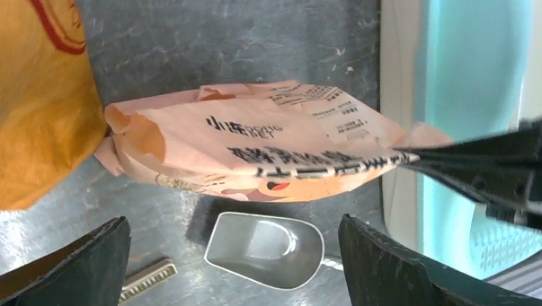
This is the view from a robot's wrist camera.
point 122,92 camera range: 13.5 in
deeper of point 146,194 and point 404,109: point 404,109
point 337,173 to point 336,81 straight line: 9.2 in
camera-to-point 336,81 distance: 18.1 in
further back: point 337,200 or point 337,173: point 337,200
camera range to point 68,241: 13.3 in
